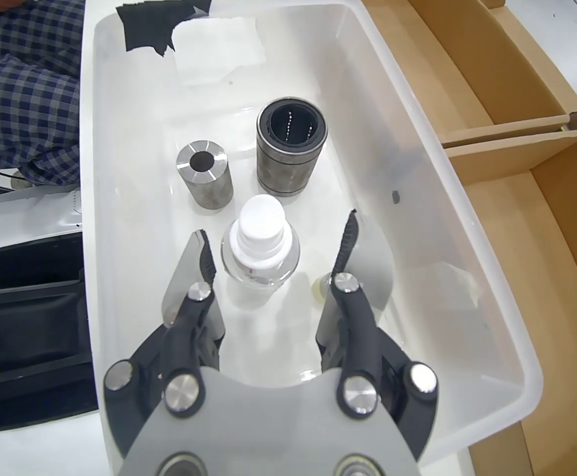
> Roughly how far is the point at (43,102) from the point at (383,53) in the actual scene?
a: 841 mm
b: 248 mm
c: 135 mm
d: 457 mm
d: 457 mm
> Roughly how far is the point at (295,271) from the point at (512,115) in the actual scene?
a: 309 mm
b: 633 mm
a: 309 mm
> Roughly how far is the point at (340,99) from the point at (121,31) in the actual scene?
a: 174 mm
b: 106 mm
a: 174 mm
